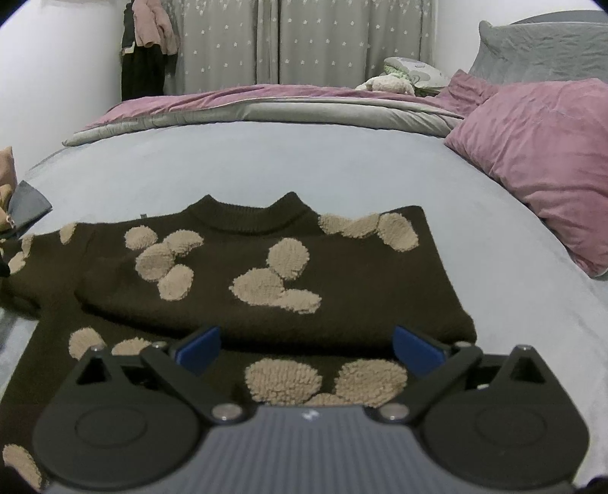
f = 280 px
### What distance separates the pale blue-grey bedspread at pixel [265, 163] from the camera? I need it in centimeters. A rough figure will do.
53 centimeters

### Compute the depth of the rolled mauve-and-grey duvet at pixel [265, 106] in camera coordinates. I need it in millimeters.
841 millimeters

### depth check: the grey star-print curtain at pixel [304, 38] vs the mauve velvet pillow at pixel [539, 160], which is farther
the grey star-print curtain

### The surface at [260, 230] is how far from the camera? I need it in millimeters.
317 millimeters

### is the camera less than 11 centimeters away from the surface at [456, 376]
yes

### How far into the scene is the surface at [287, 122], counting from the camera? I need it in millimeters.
863 millimeters

